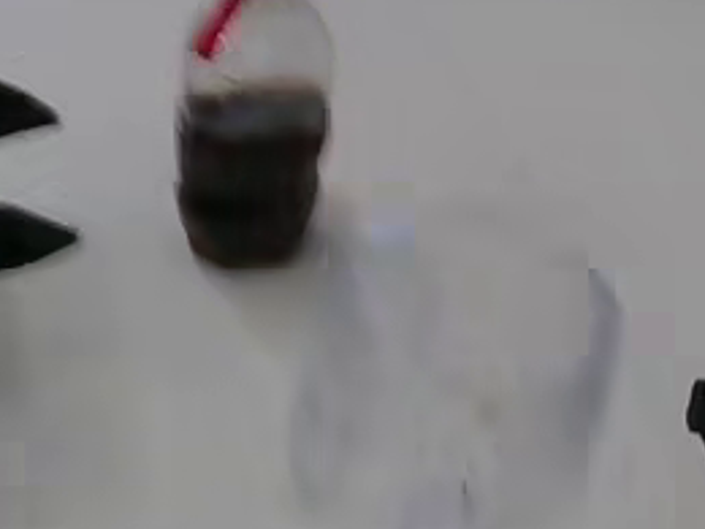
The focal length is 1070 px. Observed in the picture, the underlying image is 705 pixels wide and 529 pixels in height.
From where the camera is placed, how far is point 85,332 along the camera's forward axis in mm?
442

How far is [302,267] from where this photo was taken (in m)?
0.492

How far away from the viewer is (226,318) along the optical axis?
0.461 meters

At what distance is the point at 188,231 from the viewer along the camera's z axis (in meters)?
0.477

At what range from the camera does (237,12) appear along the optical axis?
407mm

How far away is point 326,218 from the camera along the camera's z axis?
51.9cm

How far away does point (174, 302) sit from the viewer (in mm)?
463

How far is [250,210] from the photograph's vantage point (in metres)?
0.456
